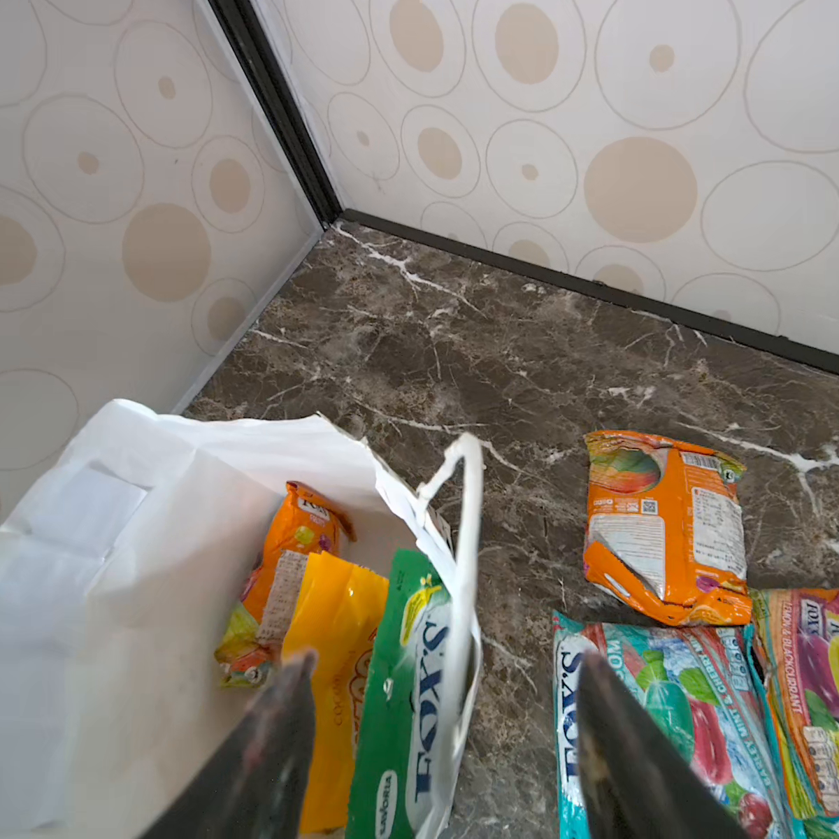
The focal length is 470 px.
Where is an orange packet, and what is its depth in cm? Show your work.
Location: (665, 514)
Endpoints: (667, 438), (667, 624)
Size in the image = 624 - 438 = 186 px
True size ≈ 14.4 cm
Distance = focal length · true size / size in the image = 470 · 14.4 / 186 = 36.4 cm
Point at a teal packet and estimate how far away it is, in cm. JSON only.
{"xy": [679, 668], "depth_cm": 32.7}
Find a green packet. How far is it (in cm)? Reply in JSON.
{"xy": [400, 753], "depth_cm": 21.7}
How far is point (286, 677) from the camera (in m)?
0.084
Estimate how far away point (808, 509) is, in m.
0.388
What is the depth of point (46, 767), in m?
0.201
